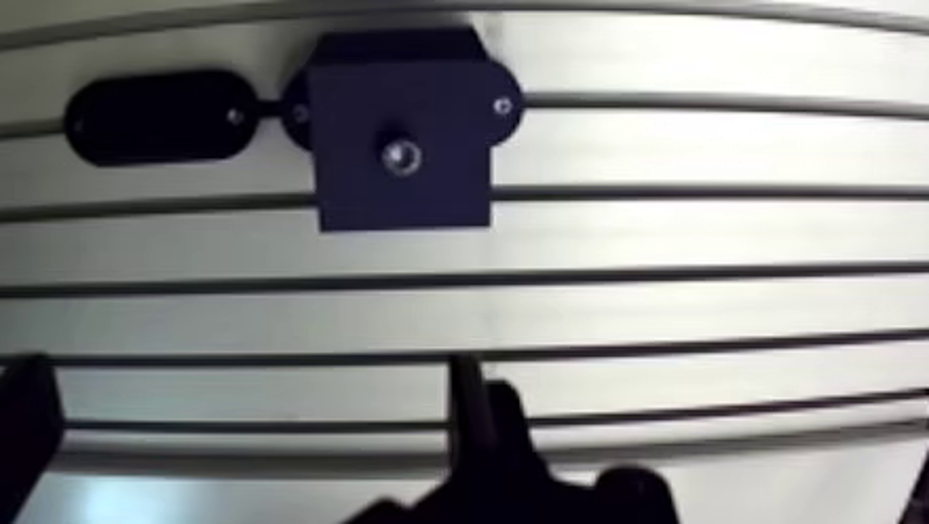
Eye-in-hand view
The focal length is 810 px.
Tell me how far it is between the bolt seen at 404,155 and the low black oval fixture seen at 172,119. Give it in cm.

About 12.9 cm.

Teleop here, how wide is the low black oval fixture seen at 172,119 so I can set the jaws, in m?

About 0.044 m.

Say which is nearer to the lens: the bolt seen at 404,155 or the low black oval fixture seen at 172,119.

The bolt.

